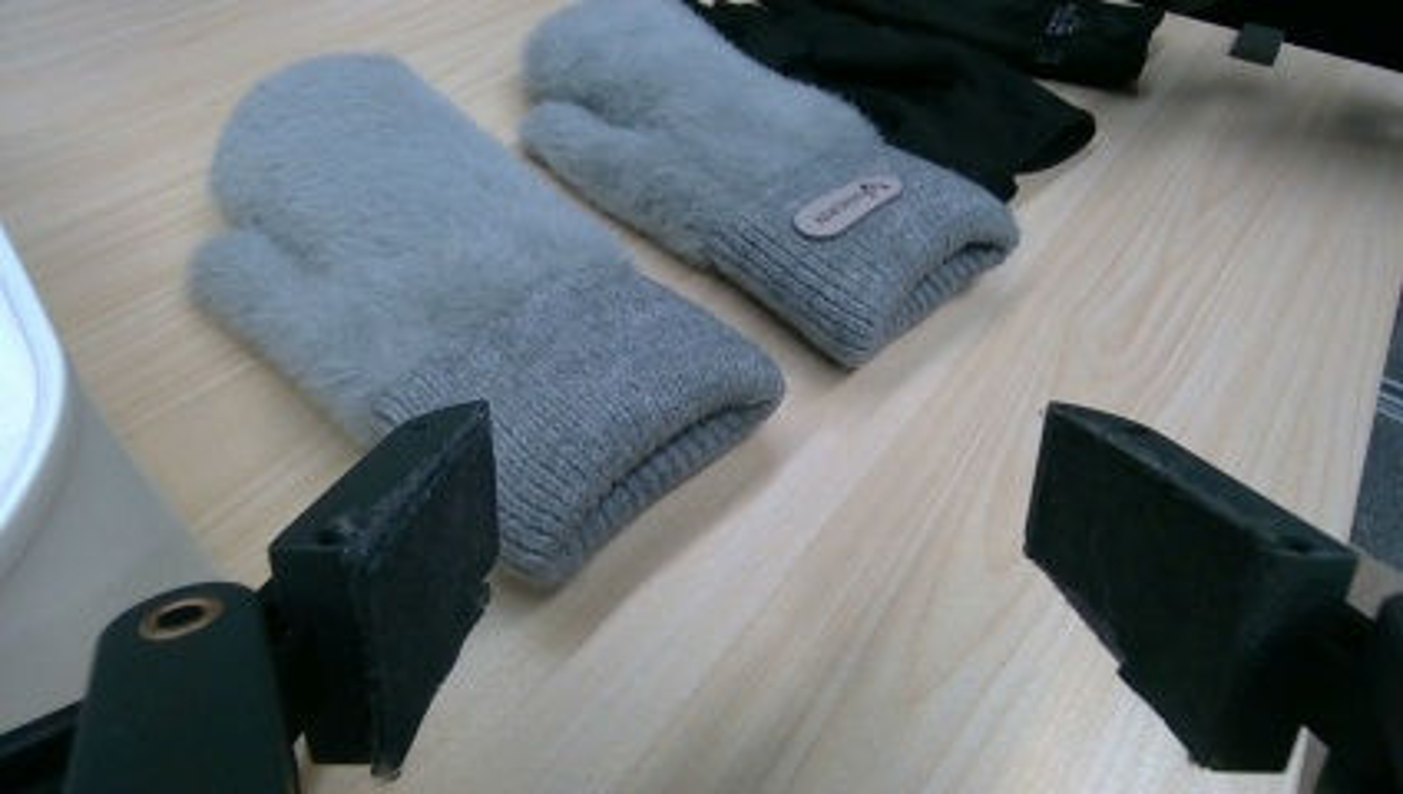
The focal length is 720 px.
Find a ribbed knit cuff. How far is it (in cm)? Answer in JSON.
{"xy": [627, 388], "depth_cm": 16.7}
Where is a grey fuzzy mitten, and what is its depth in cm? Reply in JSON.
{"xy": [411, 272], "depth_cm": 19.7}
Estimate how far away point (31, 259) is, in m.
0.236
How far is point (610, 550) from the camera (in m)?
0.173
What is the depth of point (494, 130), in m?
0.298
